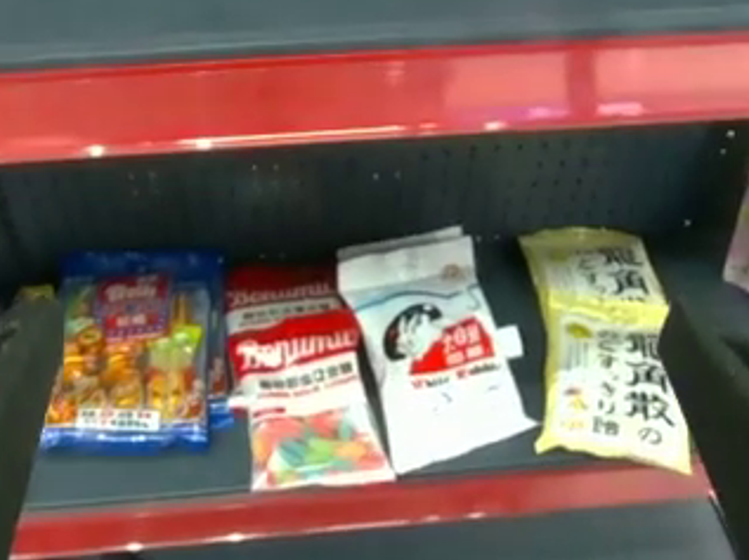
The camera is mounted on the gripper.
the white packet at (454, 409) length estimate	21 centimeters
the white packet at (454, 409) physical width	12 centimeters
the white packet at (454, 409) camera depth	70 centimeters
